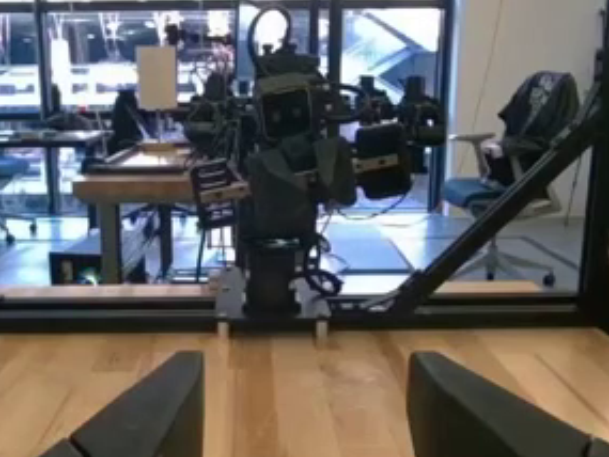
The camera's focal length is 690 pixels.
> Tell me by how much point column 558, row 11 is farther from the camera than point column 321, row 366. Answer in a sentence.
The depth of point column 558, row 11 exceeds that of point column 321, row 366 by 3.443 m.
> Tell me by how much point column 11, row 116 is farther from the camera than point column 402, row 430. Answer in a sentence.
The depth of point column 11, row 116 exceeds that of point column 402, row 430 by 3.379 m.
> Point column 13, row 197: more than 8 m from the lens or not? Reply YES or NO.
NO.
> is point column 236, row 381 closer than 1 m to the camera
Reply YES or NO.
YES.
> Point column 558, row 11 and point column 321, row 366: distance? Answer in a sentence.
The segment joining point column 558, row 11 and point column 321, row 366 has a length of 3.961 m.
> Report the depth value at point column 289, row 129. Answer in a sentence.
The distance from the camera to point column 289, row 129 is 0.598 m.
> Now find how far point column 236, row 381 is from point column 289, row 129. Answer in a sentence.
The actual distance between point column 289, row 129 and point column 236, row 381 is close to 0.231 m.
> Measure point column 13, row 197 to point column 11, row 116, straight line. Answer in a sentence.
Between point column 13, row 197 and point column 11, row 116, the distance is 0.527 m.
